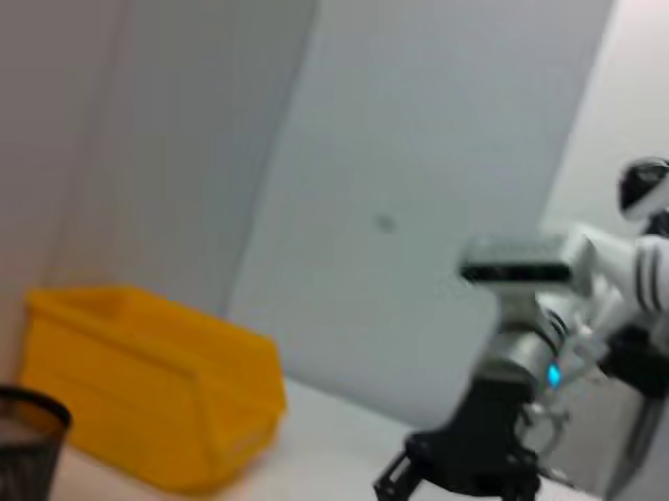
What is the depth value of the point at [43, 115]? I'd estimate 515 mm.
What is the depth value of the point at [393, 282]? I'd estimate 895 mm.
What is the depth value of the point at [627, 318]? I'd estimate 1974 mm.
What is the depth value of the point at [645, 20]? I'd estimate 2477 mm.
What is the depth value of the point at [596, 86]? I'd estimate 2448 mm.
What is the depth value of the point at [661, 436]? I'd estimate 1902 mm.
